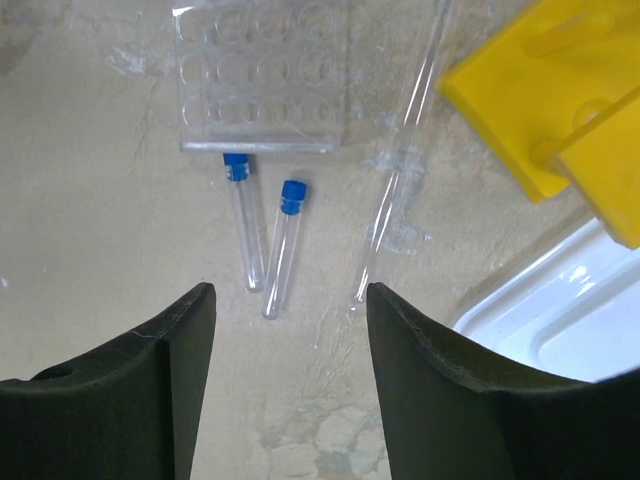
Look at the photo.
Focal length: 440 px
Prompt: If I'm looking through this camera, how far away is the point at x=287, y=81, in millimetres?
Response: ~225 millimetres.

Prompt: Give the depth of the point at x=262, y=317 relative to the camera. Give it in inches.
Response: ~10.5 inches.

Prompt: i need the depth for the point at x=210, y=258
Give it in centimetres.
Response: ~26.2 centimetres.

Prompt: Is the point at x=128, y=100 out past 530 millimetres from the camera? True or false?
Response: False.

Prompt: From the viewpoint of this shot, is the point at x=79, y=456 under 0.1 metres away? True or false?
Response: True.

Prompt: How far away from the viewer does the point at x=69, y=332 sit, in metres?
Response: ~0.295 metres.

